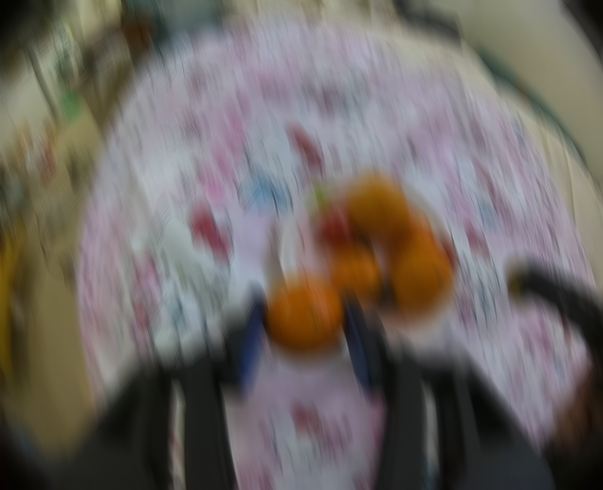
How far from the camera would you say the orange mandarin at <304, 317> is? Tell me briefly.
9.9 cm from the camera.

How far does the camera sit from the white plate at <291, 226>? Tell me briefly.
Somewhere near 20.8 cm.

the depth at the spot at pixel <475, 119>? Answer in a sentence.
That's 33.2 cm.

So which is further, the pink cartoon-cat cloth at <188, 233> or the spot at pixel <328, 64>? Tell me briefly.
The spot at pixel <328, 64>, by depth.

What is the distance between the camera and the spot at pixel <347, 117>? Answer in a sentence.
I'd estimate 31.3 cm.

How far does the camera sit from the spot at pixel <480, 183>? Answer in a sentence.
That's 30.5 cm.

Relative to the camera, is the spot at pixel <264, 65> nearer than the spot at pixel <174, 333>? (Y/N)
N

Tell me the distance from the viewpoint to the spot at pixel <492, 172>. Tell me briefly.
Approximately 32.4 cm.

